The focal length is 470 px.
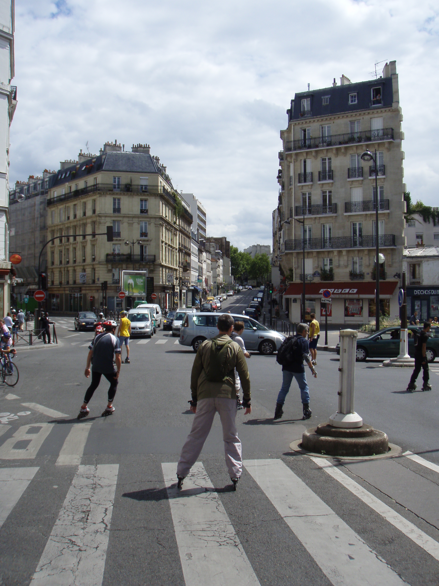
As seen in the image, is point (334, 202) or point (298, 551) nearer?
point (298, 551)

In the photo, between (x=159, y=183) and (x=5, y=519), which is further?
(x=159, y=183)

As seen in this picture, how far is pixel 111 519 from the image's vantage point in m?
4.12

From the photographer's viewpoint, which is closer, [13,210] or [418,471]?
[418,471]

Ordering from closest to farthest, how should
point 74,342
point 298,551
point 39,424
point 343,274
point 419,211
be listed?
point 298,551 → point 39,424 → point 74,342 → point 343,274 → point 419,211

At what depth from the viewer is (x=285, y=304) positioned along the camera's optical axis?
2395 inches

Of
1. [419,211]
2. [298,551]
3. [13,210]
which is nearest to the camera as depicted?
[298,551]

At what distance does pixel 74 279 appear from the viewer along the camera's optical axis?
61.5m

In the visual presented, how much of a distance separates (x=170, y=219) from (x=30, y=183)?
26968 mm

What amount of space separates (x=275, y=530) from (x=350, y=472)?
182cm

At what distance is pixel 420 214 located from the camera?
56.5 metres

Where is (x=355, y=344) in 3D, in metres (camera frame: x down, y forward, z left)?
(0.67, 6.24, -1.79)

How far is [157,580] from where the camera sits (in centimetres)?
320

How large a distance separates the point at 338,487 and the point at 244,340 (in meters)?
14.5

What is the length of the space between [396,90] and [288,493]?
4149cm

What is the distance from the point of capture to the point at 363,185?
39344 millimetres

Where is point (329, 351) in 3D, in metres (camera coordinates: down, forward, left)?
(2.82, 22.80, -5.29)

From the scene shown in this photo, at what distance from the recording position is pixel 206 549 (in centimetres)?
360

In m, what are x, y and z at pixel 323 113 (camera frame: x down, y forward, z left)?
(-15.66, 41.38, -9.04)

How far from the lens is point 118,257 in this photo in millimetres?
57531

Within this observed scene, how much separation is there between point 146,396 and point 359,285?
31.4 metres

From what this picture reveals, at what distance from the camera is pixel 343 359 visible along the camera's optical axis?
634 centimetres

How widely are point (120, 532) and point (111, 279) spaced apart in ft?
180
